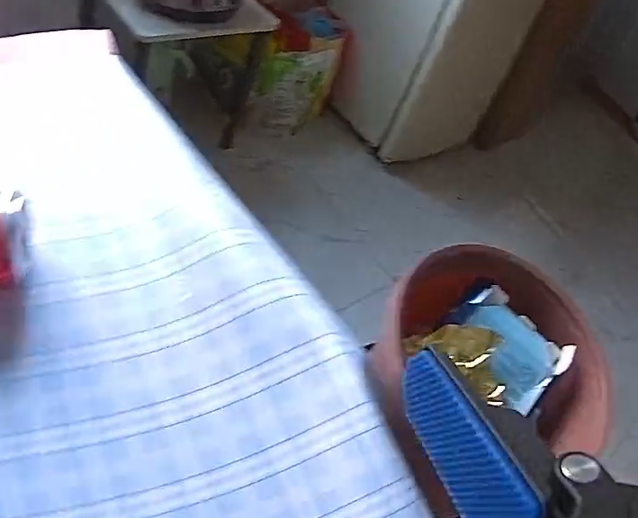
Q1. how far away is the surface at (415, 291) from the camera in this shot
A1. 49.6 centimetres.

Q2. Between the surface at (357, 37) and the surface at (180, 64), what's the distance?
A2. 58.1 centimetres.

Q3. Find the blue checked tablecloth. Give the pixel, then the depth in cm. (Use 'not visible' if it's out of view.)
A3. (95, 478), 27.1 centimetres

